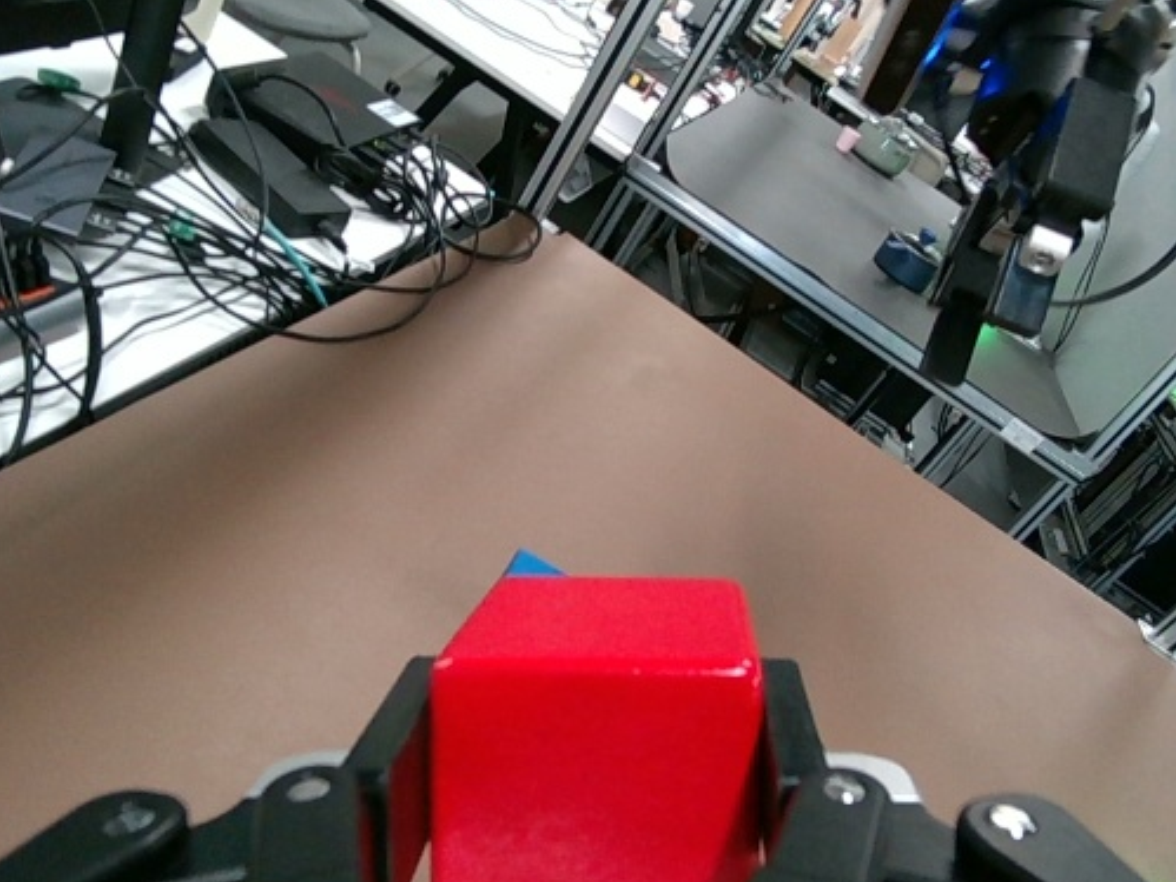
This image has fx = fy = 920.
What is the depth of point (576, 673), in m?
0.132
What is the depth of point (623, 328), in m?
1.280
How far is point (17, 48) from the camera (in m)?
0.807
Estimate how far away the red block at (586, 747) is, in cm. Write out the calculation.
Real size ≈ 4.8 cm
Endpoints: (432, 747), (757, 747)
Size in pixels = 757 - 432 = 325 px
Distance = focal length * real size / size in pixels = 920 * 4.8 / 325 = 13.6 cm
